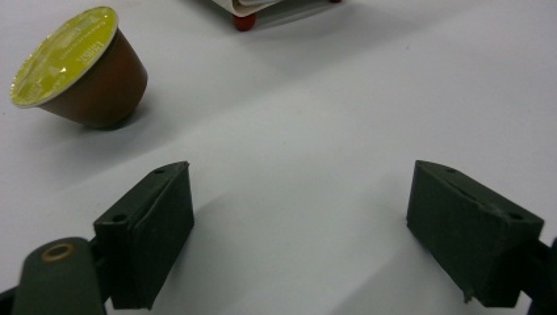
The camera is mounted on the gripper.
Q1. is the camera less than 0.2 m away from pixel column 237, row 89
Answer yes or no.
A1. Yes

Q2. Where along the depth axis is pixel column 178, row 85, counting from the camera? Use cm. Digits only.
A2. 15.8

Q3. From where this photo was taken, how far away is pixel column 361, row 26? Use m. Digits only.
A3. 0.211

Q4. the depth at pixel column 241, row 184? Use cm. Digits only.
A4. 11.3

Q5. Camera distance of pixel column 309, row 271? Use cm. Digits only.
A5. 9.1

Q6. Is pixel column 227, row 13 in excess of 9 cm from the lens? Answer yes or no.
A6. Yes

